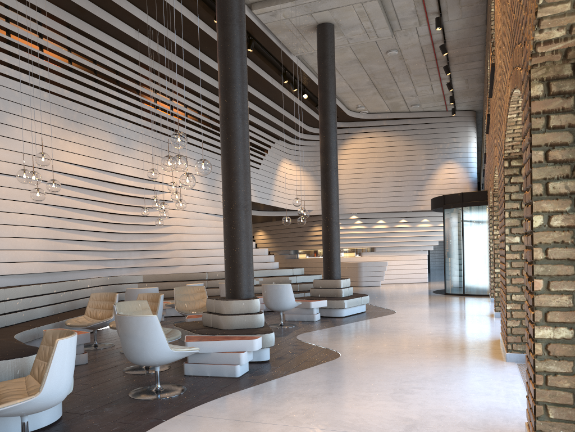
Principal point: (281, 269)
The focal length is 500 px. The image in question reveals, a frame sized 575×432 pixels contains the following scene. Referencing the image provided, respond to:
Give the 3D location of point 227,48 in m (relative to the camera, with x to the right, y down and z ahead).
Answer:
(-0.68, -2.75, 6.18)

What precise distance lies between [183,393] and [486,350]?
3.72 m

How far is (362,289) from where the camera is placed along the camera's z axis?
1666 cm

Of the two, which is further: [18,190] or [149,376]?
[18,190]

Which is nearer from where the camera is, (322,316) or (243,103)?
(243,103)

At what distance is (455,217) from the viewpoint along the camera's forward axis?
13487mm

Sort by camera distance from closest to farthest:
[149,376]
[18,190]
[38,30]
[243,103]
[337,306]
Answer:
[149,376] → [243,103] → [18,190] → [38,30] → [337,306]

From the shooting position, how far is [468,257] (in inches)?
522

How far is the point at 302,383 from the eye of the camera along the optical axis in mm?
4782

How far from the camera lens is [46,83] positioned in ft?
25.6

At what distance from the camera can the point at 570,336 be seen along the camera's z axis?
269cm

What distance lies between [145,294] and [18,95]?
11.5 ft

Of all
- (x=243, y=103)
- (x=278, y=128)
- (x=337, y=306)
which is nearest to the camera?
(x=243, y=103)

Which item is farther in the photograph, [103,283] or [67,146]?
[103,283]

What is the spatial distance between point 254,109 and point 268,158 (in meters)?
2.18

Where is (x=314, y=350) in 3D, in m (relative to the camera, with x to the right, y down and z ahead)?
(0.43, 1.05, 6.47)

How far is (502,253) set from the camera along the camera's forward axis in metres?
5.84

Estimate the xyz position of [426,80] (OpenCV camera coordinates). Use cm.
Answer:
(416, -544, 1423)

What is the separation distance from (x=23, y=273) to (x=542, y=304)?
703cm

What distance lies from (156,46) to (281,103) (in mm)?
5491

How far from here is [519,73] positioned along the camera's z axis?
10.9 feet

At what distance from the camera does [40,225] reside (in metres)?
7.71

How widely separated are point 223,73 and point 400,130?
12.8 meters
